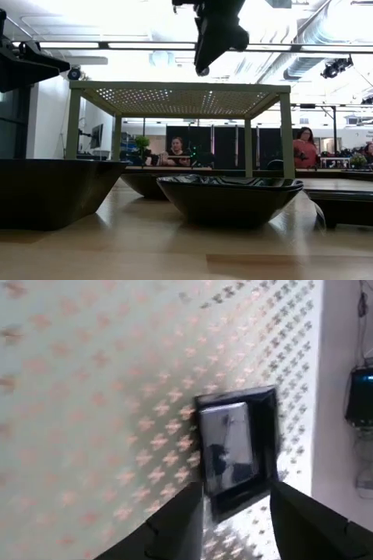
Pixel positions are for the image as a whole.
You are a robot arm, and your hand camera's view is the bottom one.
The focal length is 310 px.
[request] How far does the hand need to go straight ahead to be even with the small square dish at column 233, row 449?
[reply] 6.2 centimeters
